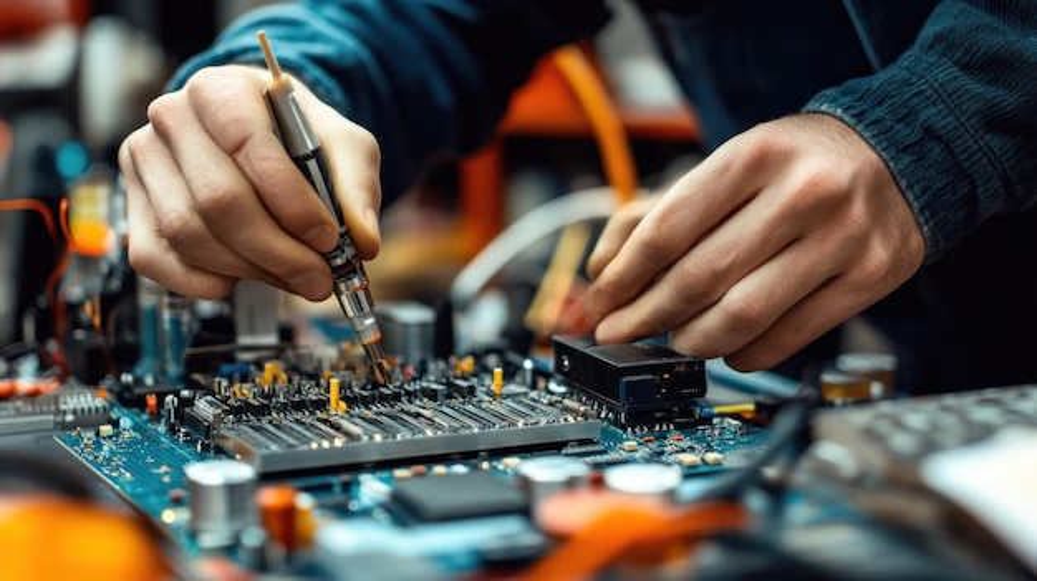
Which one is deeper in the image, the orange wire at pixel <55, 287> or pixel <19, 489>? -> The orange wire at pixel <55, 287>
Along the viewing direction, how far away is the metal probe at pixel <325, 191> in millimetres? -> 651 mm
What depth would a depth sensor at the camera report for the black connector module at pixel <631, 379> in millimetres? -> 631 mm
